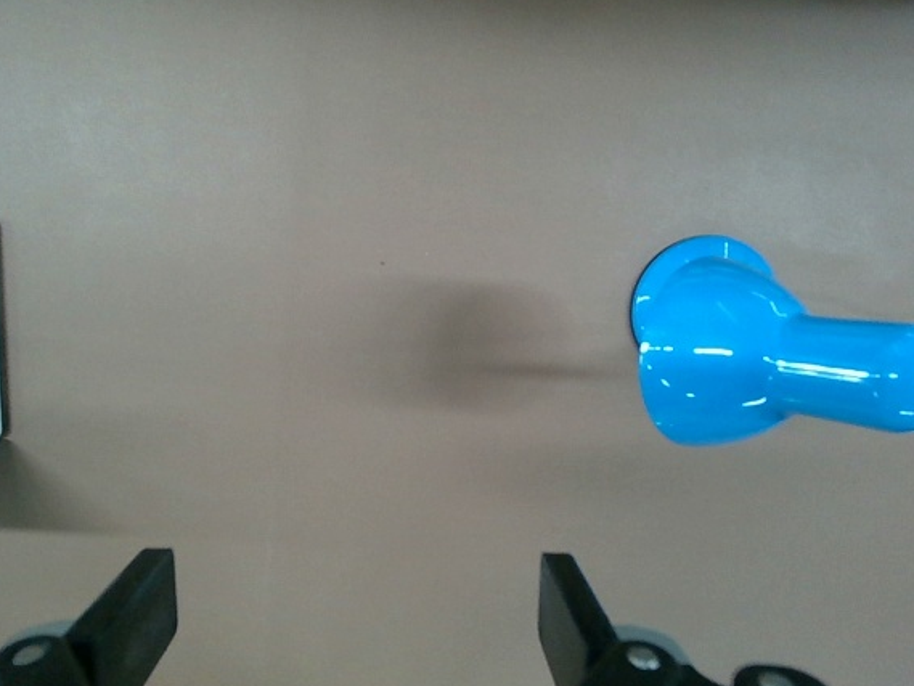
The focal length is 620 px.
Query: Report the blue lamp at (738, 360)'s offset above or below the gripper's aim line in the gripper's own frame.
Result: Up: 0.028 metres
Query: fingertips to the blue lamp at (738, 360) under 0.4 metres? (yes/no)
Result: Yes
